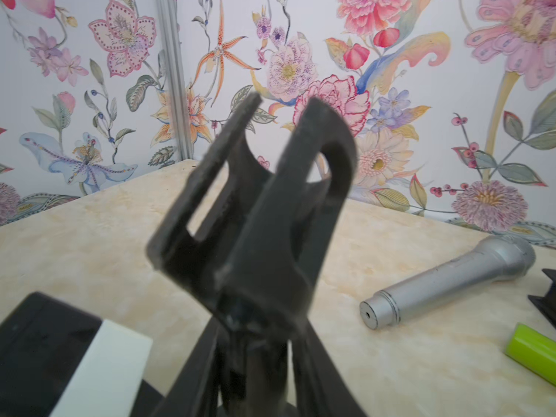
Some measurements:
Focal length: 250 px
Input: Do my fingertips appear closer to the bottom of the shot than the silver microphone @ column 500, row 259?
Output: Yes.
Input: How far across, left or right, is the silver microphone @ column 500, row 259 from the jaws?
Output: It's 281 millimeters to the right.
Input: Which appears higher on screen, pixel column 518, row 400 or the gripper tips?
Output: The gripper tips are higher in the 2D image.
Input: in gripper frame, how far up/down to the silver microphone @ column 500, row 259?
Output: Shift 107 millimeters down.
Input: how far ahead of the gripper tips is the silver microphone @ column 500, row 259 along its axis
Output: The silver microphone @ column 500, row 259: 165 millimeters.
